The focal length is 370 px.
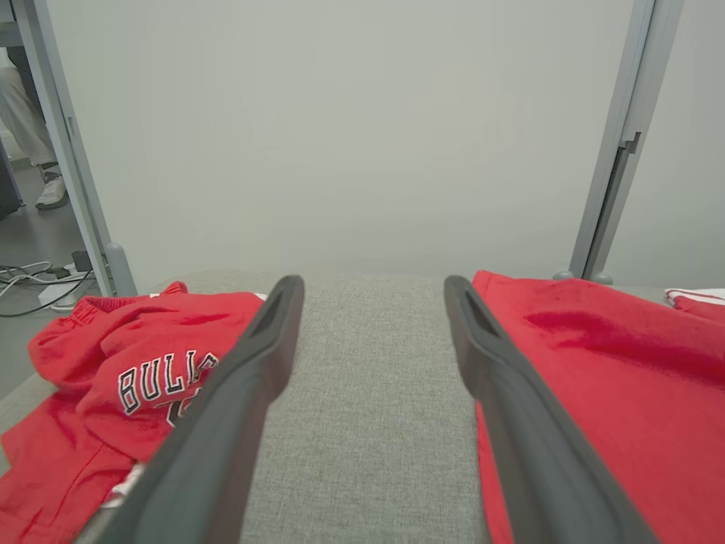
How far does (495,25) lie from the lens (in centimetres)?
53.1

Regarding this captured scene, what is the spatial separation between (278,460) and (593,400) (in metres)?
0.21

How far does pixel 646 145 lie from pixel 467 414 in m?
0.60

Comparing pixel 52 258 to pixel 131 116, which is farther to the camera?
pixel 52 258

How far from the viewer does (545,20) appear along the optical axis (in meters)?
0.52

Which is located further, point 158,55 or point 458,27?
point 158,55

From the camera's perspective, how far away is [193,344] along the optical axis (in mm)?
232

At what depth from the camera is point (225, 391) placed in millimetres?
70

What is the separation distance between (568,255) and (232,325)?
640 millimetres

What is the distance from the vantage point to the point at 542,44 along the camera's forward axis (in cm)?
53.1

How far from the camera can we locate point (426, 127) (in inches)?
24.26

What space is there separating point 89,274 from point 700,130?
1533mm

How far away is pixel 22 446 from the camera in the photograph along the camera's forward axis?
0.705 feet

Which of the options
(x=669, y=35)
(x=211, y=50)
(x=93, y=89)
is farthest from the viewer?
(x=93, y=89)

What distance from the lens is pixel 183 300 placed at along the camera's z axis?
0.927 ft

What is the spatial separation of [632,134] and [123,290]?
1087 mm

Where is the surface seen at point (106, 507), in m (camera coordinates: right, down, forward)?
(-0.137, 0.126, 0.202)

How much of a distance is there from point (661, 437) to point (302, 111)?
64.1 centimetres

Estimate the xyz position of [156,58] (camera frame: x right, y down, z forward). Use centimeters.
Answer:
(-35.8, -37.2, 64.0)

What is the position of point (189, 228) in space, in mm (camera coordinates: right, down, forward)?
(-362, -91, 793)

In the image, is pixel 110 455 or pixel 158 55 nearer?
pixel 110 455

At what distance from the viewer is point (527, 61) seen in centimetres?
54.5

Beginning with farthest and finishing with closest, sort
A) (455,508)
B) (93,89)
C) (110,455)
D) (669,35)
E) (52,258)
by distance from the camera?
1. (52,258)
2. (93,89)
3. (669,35)
4. (110,455)
5. (455,508)
